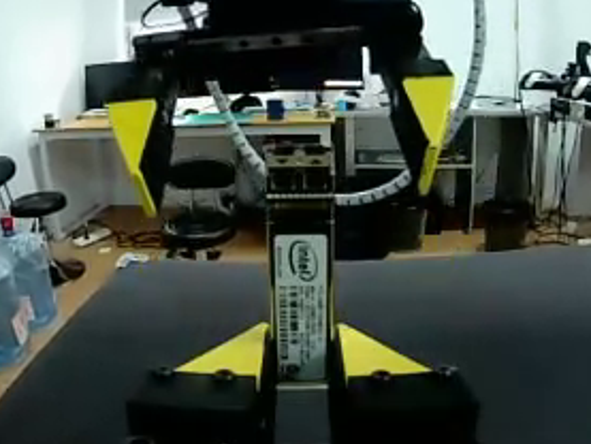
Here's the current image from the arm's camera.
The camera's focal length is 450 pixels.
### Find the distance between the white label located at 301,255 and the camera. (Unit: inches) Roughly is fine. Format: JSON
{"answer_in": 5}

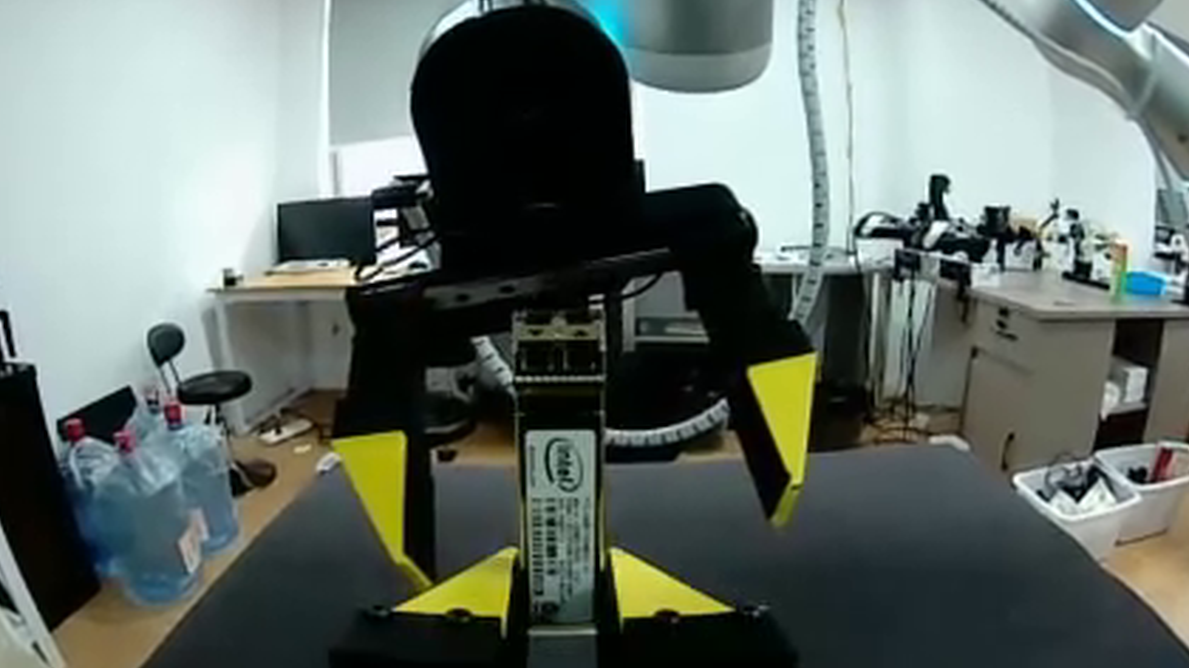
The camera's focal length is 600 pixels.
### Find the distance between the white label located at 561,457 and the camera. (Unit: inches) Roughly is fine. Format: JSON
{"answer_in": 5}

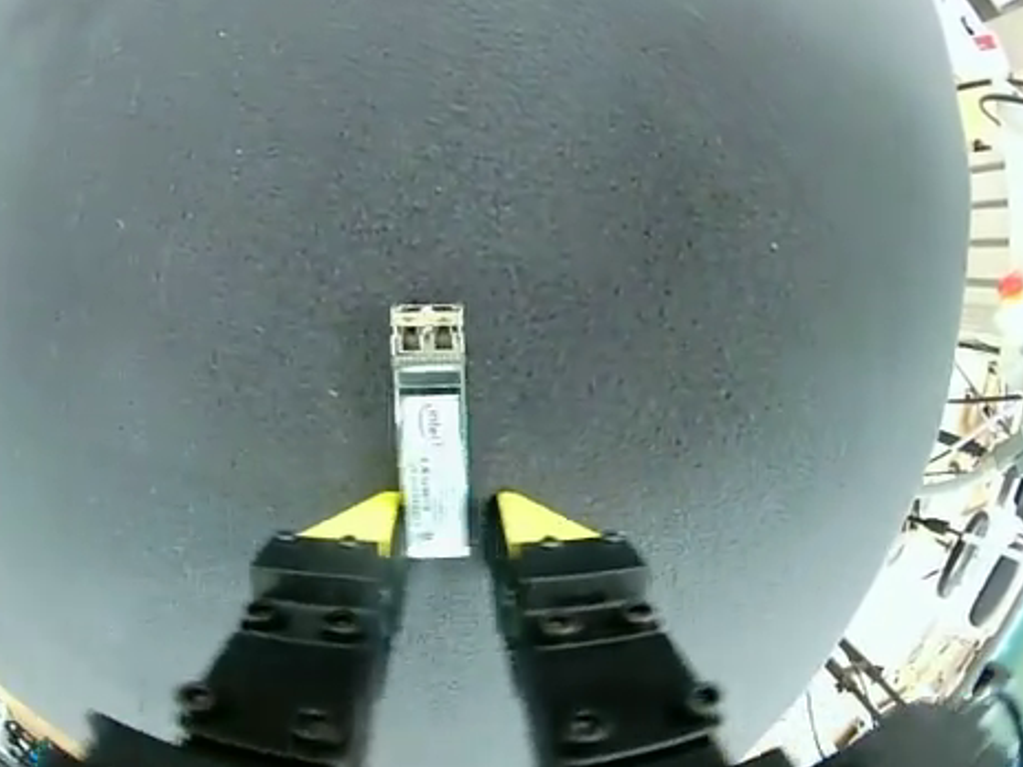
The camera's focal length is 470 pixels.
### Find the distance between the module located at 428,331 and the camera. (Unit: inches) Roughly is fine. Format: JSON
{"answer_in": 4}

